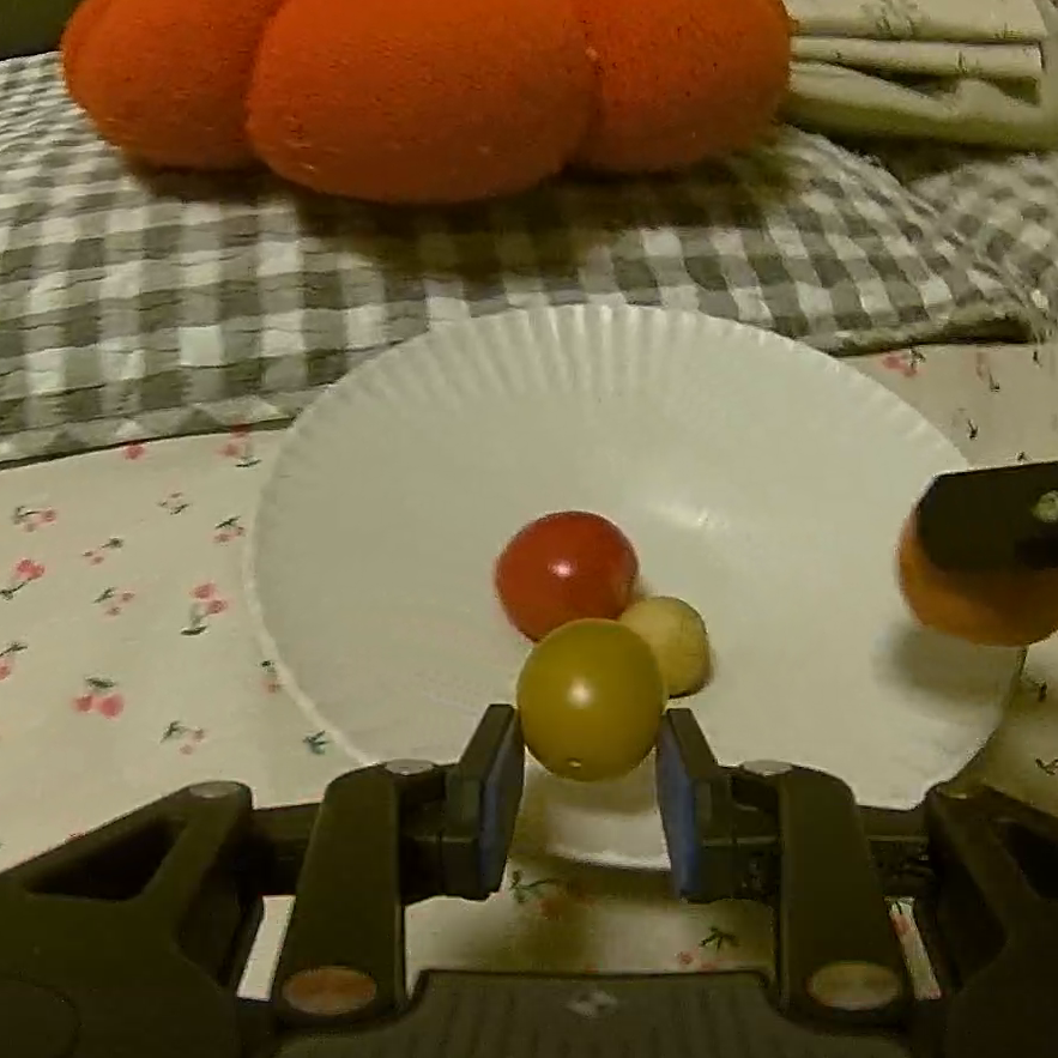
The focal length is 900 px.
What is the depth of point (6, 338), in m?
0.28
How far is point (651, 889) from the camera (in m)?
0.19
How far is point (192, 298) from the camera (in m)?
0.30
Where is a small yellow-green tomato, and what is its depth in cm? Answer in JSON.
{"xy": [590, 714], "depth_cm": 14.5}
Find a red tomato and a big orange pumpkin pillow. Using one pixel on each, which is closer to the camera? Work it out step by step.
Red tomato: at (566, 573), depth ≈ 23.0 cm
Big orange pumpkin pillow: at (422, 49), depth ≈ 27.5 cm
Compare the depths: 23.0 < 27.5
Closer: red tomato
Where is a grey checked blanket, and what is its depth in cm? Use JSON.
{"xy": [2, 289], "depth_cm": 28.0}
